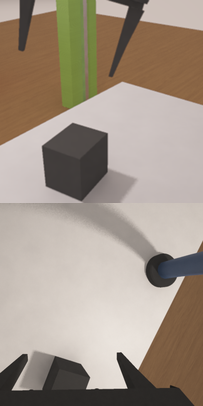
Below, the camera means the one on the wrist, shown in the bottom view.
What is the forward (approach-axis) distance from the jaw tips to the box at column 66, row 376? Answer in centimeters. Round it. about 15 cm
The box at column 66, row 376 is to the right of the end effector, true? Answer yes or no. no
